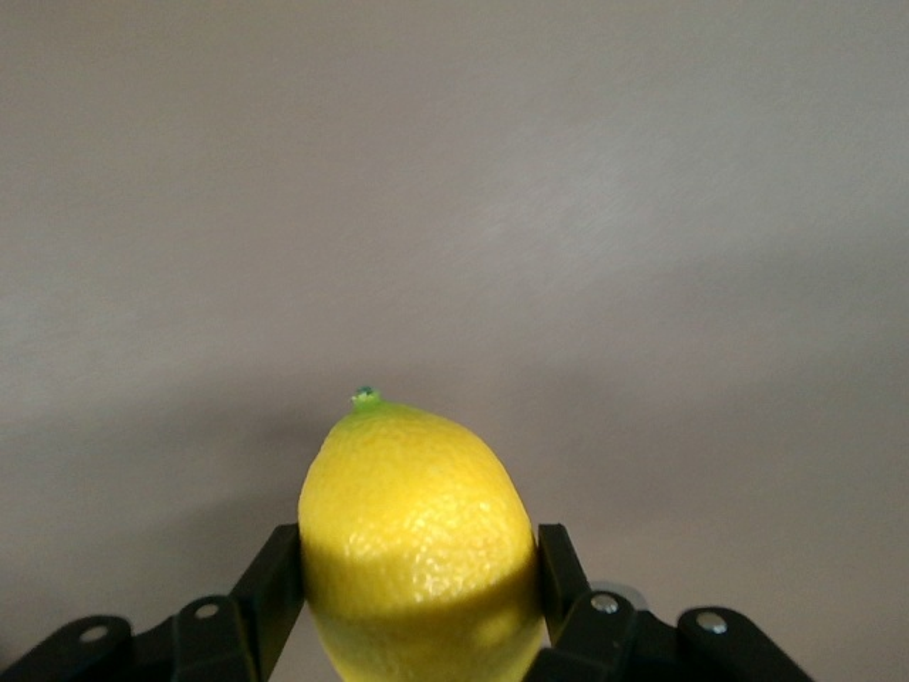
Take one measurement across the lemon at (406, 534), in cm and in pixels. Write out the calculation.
Actual span ~ 6.2 cm
Edge pixels: (301, 534), (533, 534)
Span in pixels = 533 - 301 = 232 px
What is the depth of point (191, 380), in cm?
25.8
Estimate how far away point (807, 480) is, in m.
0.275
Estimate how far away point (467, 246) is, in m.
0.262
